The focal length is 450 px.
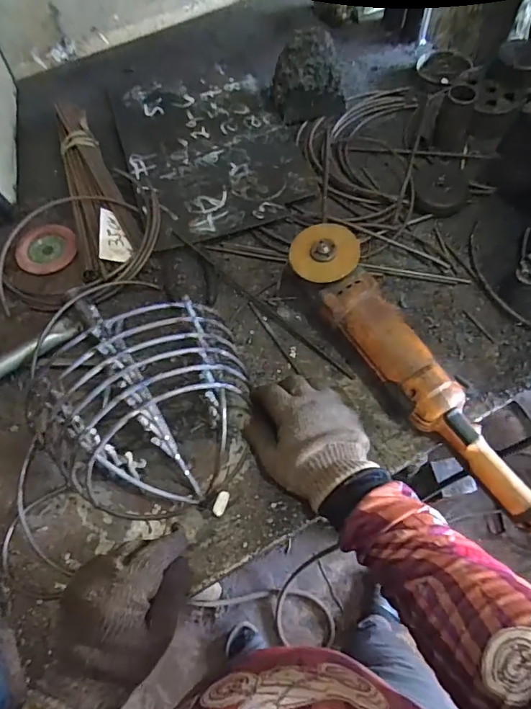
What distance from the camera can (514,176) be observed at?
0.59 metres

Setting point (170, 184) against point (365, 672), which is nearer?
point (365, 672)

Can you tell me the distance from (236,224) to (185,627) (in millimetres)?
1044

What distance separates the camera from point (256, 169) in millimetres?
675

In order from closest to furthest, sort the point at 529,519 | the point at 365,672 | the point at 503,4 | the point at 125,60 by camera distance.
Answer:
the point at 365,672, the point at 529,519, the point at 125,60, the point at 503,4

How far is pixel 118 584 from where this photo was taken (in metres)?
0.37

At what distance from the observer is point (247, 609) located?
119.7 cm

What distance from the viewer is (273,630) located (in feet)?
3.85

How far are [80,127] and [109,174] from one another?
9.8cm

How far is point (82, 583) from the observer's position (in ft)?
1.24

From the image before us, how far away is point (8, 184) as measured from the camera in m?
0.66

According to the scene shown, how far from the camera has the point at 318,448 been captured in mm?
429

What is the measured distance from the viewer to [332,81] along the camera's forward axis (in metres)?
0.69

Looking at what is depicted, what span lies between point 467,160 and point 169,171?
1.457 feet

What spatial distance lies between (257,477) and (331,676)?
0.642 ft

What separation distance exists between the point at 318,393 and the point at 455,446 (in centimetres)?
14.5

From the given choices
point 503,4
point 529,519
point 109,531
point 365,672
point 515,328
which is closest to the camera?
point 365,672

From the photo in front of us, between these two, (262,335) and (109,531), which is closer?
(109,531)

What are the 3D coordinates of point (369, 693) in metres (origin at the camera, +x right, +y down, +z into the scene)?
(0.073, 0.239, 0.320)

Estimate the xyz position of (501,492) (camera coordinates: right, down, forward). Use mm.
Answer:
(224, 130, 429)

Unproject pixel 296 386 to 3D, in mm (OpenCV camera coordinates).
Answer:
(33, 33, 471)

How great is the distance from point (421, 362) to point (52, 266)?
49.6 cm

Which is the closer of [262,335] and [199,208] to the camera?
[262,335]
